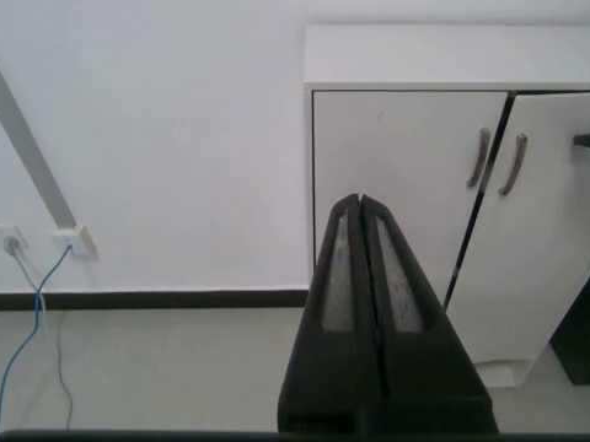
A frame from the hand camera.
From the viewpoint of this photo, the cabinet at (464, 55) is 55 centimeters away.
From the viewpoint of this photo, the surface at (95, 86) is 80 centimeters away.
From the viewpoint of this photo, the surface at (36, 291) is 117 centimeters away.
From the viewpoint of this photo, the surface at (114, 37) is 74 centimeters away.
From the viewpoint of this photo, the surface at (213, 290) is 117 centimeters away.
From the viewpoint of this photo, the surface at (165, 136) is 86 centimeters away.
